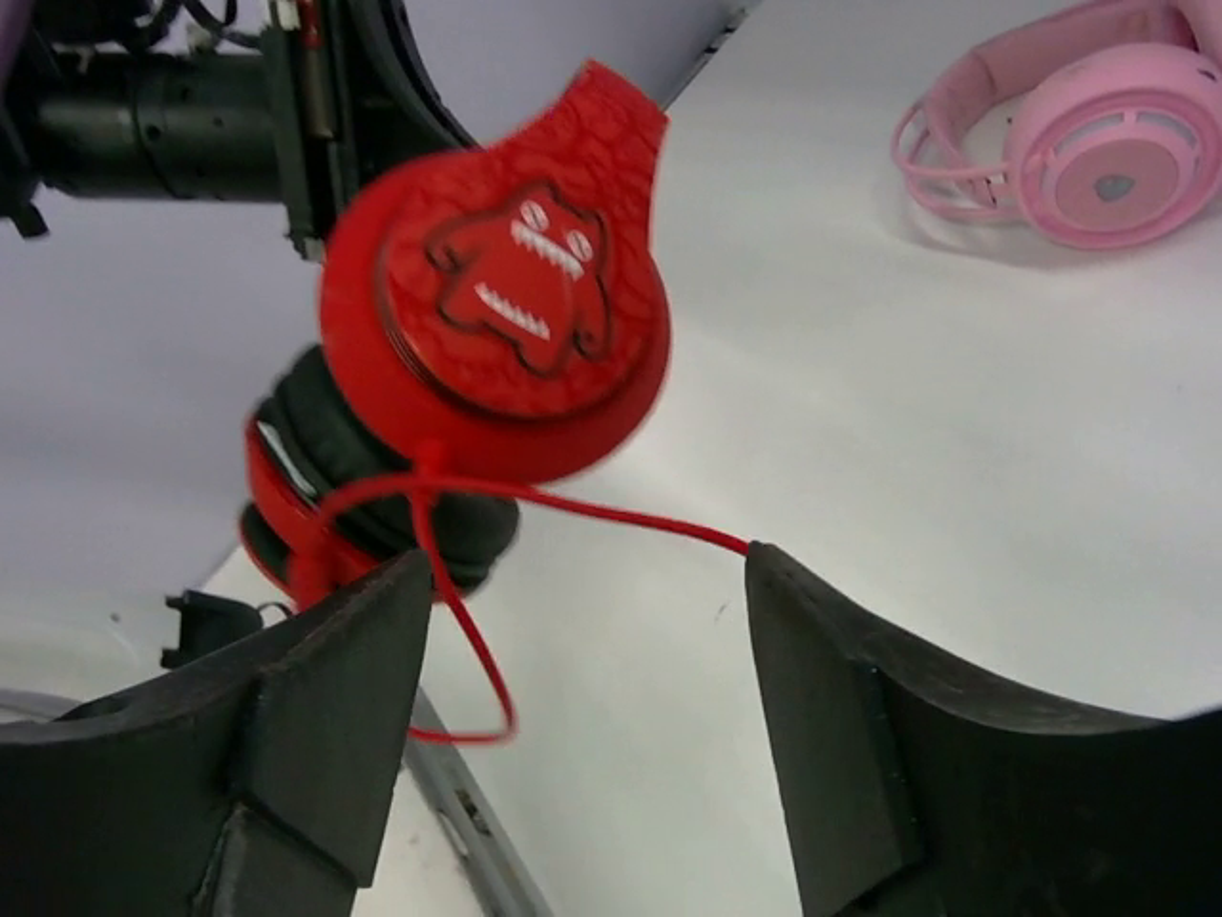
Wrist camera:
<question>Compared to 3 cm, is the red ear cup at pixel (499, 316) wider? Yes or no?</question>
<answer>yes</answer>
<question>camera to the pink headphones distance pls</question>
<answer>36.2 cm</answer>
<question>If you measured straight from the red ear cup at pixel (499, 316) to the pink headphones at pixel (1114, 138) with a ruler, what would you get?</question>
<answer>35.7 cm</answer>
